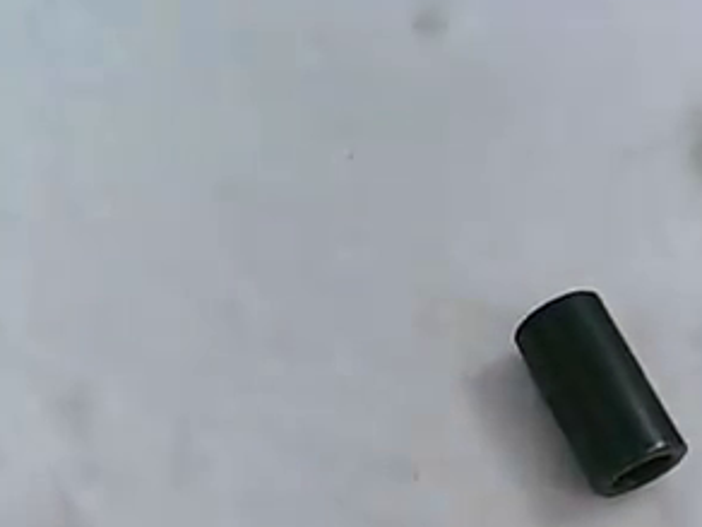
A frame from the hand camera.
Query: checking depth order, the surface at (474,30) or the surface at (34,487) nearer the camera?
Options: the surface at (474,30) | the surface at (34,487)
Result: the surface at (34,487)
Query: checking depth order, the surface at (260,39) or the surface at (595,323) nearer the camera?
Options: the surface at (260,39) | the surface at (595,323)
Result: the surface at (595,323)
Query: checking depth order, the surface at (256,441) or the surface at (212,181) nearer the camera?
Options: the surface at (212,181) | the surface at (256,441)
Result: the surface at (256,441)
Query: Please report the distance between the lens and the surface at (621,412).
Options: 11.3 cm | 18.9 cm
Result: 18.9 cm
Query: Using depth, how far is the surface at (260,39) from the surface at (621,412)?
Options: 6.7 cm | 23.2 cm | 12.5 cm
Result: 12.5 cm
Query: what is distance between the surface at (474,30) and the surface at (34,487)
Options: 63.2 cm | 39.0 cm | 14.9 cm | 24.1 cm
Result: 14.9 cm
